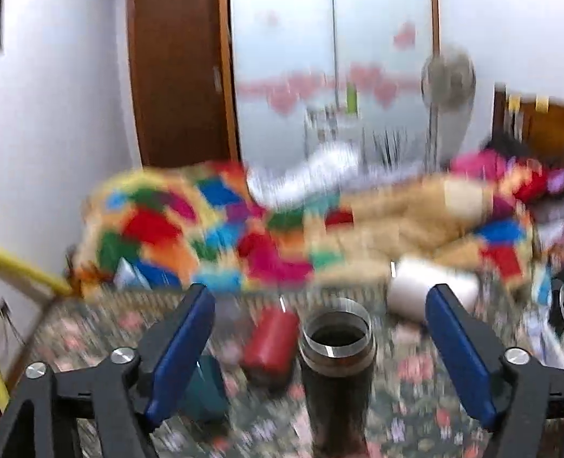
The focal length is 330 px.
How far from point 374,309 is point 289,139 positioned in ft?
6.350

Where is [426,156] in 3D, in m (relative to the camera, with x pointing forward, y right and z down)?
(2.274, 1.075, -0.539)

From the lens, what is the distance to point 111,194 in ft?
3.254

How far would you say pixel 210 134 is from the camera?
2818 millimetres

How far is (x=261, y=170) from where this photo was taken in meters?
1.303

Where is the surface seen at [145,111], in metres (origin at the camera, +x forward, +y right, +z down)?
(2.677, -1.246, -1.020)

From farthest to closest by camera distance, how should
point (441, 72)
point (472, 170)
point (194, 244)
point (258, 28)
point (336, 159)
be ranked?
point (258, 28) → point (441, 72) → point (472, 170) → point (336, 159) → point (194, 244)

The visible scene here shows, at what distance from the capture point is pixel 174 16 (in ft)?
7.637

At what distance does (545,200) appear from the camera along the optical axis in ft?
3.226

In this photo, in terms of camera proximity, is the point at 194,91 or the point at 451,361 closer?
the point at 451,361

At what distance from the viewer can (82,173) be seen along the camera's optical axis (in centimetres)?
192.8

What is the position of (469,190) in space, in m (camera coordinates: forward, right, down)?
(0.824, 0.524, -0.103)

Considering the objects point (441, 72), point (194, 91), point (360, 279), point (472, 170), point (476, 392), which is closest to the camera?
point (476, 392)

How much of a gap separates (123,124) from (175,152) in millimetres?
571

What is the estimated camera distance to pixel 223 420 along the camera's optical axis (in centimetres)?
36.3

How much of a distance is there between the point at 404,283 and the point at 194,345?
43.3 cm

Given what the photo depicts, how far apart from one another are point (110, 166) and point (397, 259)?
2.364 meters

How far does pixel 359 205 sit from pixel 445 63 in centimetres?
133.8

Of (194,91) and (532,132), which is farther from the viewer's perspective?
(194,91)

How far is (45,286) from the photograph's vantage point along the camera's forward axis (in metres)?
1.287

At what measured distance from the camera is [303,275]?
2.597 ft

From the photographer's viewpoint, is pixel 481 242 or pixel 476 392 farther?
pixel 481 242

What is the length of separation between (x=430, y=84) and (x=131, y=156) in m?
2.583
